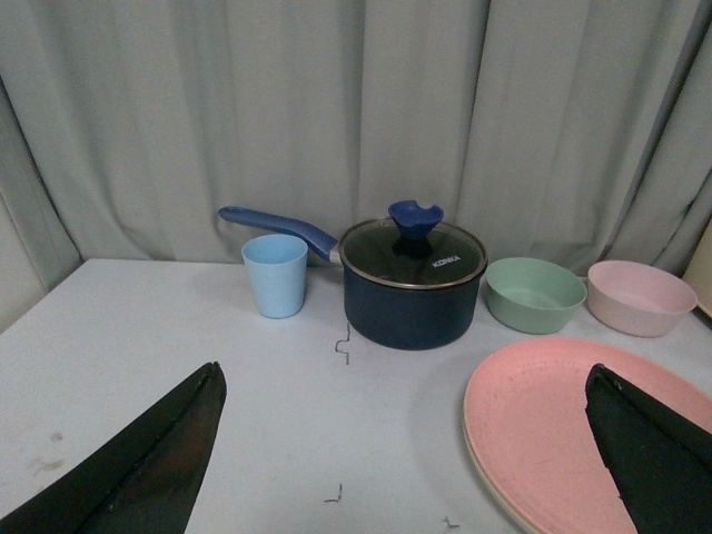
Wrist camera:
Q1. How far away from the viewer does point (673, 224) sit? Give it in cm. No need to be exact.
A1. 58 cm

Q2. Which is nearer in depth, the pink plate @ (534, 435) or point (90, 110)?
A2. The pink plate @ (534, 435)

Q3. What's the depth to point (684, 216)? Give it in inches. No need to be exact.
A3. 23 in

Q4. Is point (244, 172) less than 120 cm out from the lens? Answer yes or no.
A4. Yes

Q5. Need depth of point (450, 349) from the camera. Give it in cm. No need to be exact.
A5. 50 cm

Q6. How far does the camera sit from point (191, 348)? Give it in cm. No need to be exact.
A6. 50 cm

